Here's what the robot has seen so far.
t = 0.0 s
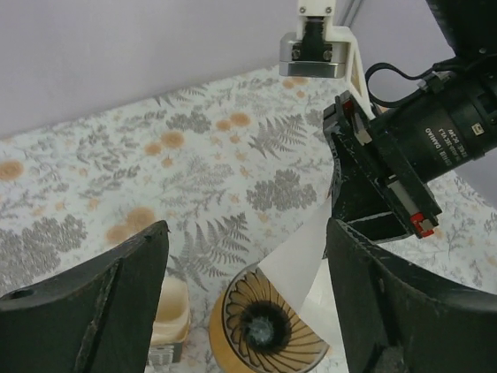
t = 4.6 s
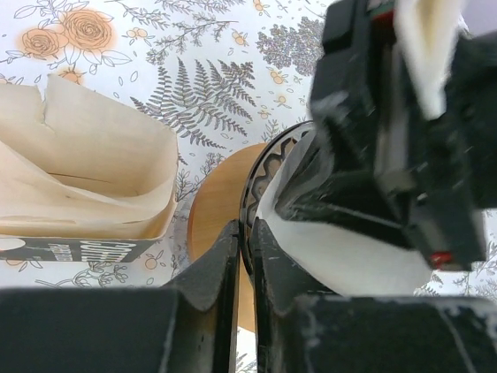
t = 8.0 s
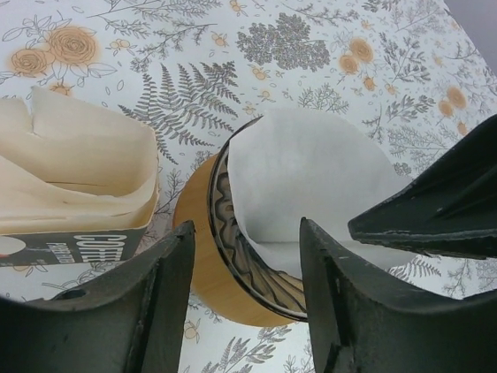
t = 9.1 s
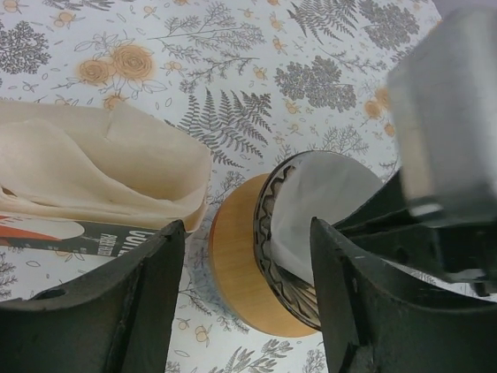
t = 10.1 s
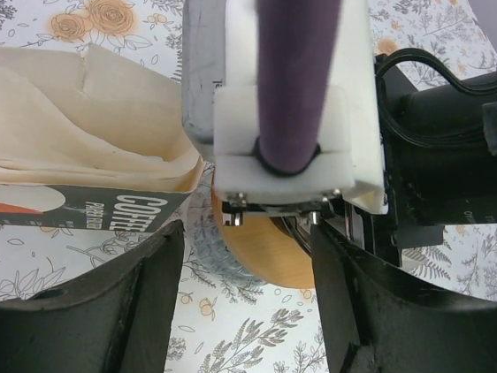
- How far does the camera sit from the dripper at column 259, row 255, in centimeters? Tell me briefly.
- Estimated at 21.0 cm.
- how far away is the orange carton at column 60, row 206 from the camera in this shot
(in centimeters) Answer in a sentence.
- It's about 20.5 cm away.
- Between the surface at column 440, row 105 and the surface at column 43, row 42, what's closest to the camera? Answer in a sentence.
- That would be the surface at column 440, row 105.
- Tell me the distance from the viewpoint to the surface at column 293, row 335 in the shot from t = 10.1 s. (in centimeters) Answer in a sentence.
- The depth is 31.7 cm.
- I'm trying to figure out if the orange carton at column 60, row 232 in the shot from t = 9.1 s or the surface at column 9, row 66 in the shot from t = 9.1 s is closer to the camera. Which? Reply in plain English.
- The orange carton at column 60, row 232 in the shot from t = 9.1 s, I think.
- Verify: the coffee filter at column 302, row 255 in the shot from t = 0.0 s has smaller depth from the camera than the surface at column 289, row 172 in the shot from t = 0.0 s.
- yep
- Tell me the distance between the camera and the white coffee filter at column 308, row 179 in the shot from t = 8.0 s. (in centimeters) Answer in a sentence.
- It's 18.0 cm away.
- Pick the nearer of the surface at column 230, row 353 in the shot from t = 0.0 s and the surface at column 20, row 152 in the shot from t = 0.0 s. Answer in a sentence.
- The surface at column 230, row 353 in the shot from t = 0.0 s is nearer the lens.
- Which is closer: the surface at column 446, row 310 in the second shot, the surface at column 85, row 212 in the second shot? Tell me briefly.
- the surface at column 446, row 310 in the second shot
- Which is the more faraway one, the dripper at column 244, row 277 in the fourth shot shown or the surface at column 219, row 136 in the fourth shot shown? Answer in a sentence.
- It's the surface at column 219, row 136 in the fourth shot shown.
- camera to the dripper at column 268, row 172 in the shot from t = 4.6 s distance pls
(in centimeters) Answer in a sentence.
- That's 15.8 cm.
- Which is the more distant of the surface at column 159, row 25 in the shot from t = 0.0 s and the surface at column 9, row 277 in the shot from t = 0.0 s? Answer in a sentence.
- The surface at column 159, row 25 in the shot from t = 0.0 s is further away.
